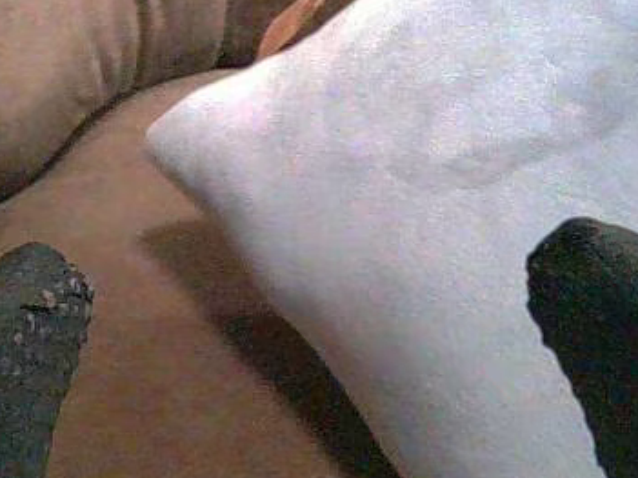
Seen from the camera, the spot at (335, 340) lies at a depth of 24 centimeters.
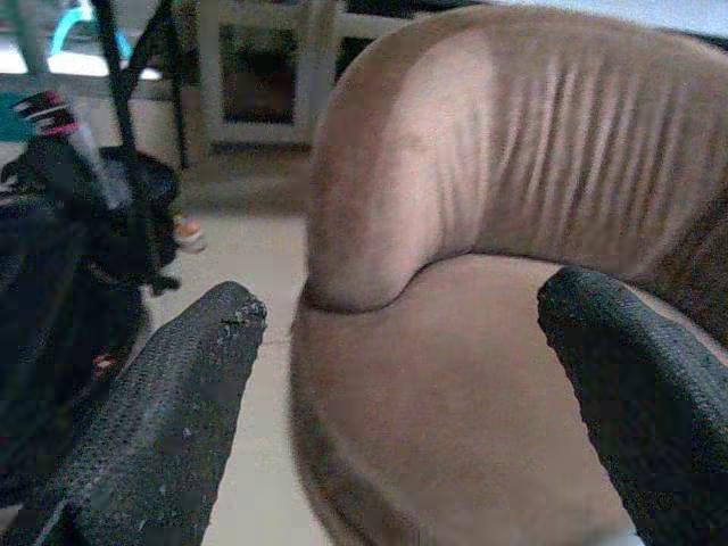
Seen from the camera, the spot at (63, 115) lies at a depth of 99 centimeters.
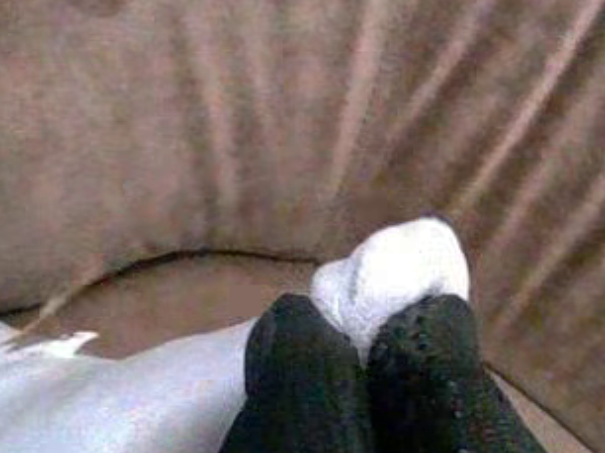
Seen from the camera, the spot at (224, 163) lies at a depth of 50 centimeters.
